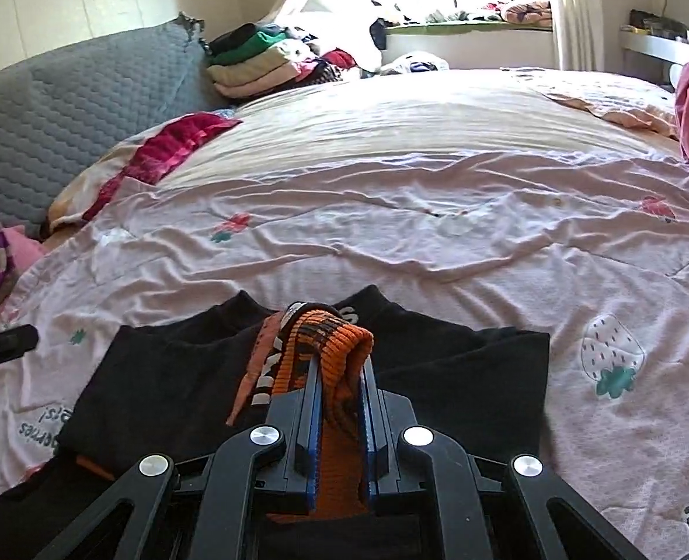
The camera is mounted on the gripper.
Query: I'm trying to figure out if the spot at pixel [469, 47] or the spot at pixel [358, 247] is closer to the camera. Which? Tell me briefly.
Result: It's the spot at pixel [358, 247].
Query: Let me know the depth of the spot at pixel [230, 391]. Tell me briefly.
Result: It's 253mm away.
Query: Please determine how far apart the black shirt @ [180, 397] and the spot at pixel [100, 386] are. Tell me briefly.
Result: About 104mm, straight-line.
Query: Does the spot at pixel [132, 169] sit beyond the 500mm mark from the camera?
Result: yes
